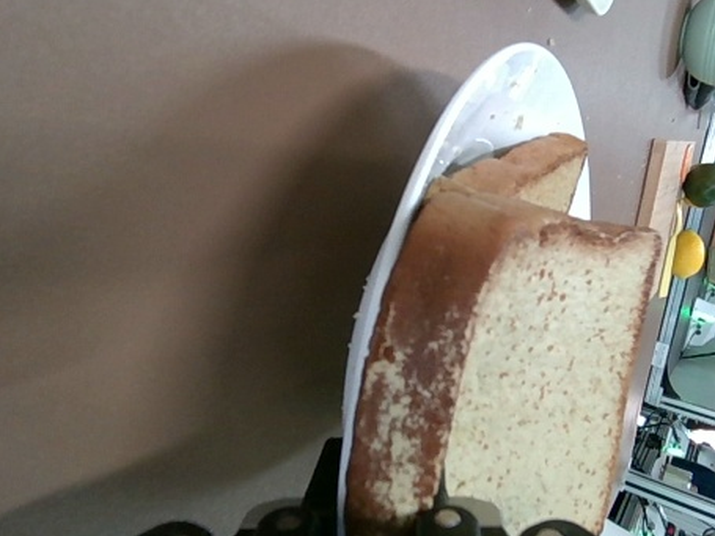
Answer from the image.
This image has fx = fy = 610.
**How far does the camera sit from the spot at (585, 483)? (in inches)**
8.1

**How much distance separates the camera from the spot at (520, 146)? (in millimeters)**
201

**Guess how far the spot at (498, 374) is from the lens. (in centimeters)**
15.4

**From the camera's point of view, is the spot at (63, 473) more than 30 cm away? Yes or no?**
No.

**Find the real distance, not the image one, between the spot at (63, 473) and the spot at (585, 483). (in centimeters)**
16.0

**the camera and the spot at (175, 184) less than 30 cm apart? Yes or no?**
Yes.

